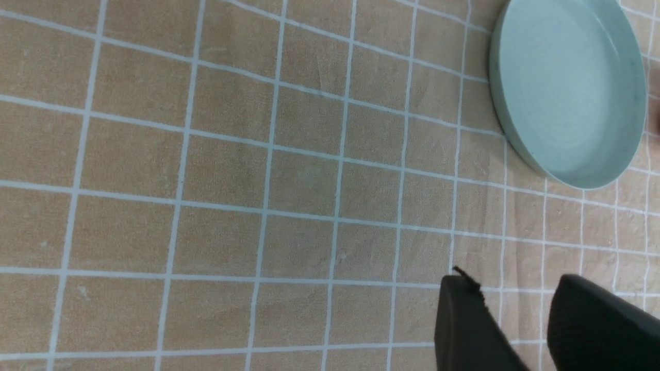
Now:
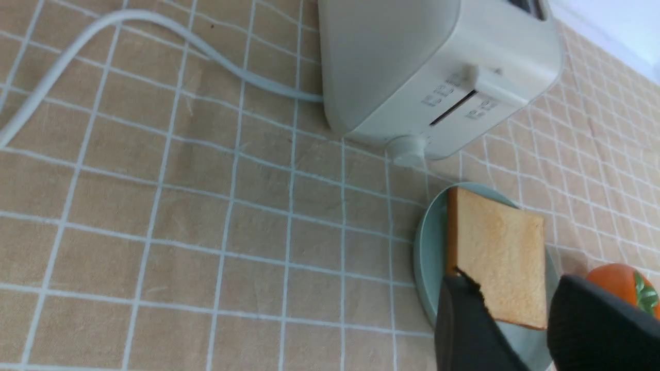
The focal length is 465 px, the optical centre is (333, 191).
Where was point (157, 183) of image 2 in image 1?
out of view
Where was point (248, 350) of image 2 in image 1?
[311, 125]
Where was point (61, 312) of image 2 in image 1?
[118, 60]
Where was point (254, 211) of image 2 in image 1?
out of view
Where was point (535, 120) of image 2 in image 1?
out of view
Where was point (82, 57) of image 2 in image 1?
out of view
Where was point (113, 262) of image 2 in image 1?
[167, 13]
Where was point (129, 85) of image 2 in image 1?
out of view
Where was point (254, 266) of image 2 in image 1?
[318, 39]
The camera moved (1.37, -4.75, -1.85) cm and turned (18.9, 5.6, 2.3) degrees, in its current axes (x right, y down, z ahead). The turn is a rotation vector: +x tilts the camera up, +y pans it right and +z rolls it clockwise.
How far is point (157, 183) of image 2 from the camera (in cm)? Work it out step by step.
Same point in image 1: out of view, so can't triangulate
Estimated depth ≈ 30.4 cm
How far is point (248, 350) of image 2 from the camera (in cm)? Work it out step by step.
Same point in image 1: (311, 125)
Lens distortion: small
With the camera's turn undone = (311, 125) rotated by (-18.9, -5.6, -2.3) degrees = (265, 282)
Shift in y = 282 − 350 = -68 px
Pixels from centre = 282 − 191 = 91 px
Depth = (focal length × move down − pixels from centre × move ahead) ÷ shift = (465 × (-4.75) − 91 × (-1.85)) ÷ (-68) = (-2208.75 − (-168.35)) ÷ (-68) = -2040.4 ÷ (-68) = 30.0 cm
